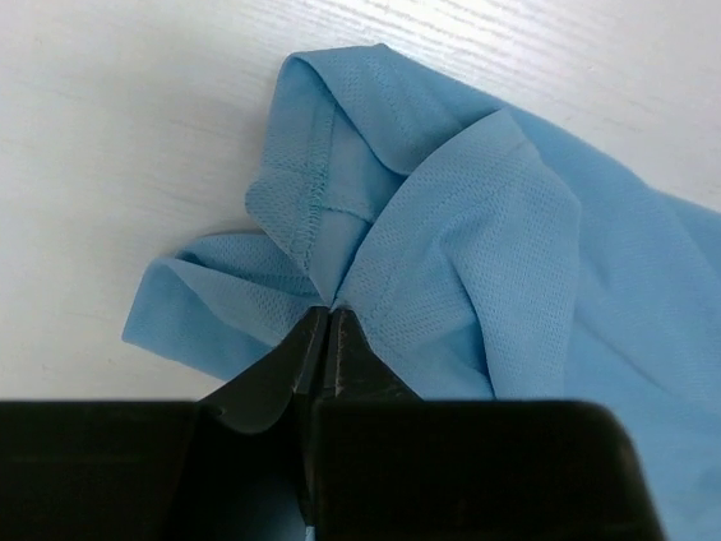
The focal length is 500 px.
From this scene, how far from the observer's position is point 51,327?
21.4 centimetres

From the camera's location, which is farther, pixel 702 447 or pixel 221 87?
pixel 702 447

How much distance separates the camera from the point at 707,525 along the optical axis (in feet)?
0.857

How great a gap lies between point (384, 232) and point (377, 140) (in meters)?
0.034

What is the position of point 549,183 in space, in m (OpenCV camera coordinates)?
(0.070, -0.032, 0.185)

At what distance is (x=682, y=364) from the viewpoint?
22.5 cm

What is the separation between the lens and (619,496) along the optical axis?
0.101 feet

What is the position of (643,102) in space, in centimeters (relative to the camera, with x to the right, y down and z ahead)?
(10.9, -6.5, 19.3)

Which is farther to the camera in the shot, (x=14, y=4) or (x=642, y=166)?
(x=642, y=166)

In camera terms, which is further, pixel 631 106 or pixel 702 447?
pixel 702 447

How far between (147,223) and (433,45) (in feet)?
0.427

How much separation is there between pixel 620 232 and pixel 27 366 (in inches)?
10.33

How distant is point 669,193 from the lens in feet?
0.680

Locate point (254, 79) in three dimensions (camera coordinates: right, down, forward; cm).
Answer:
(-3.9, -7.0, 18.2)

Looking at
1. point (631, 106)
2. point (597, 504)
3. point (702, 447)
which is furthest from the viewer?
point (702, 447)

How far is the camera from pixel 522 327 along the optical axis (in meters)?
0.199

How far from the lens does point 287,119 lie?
0.182 metres

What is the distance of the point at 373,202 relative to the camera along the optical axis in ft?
0.637

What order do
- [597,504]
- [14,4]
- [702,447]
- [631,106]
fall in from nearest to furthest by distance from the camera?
[597,504] → [14,4] → [631,106] → [702,447]

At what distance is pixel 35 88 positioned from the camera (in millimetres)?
178

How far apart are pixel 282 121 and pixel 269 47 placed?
2.6cm

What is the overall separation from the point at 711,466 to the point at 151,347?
0.273 meters

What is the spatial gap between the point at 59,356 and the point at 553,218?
217mm
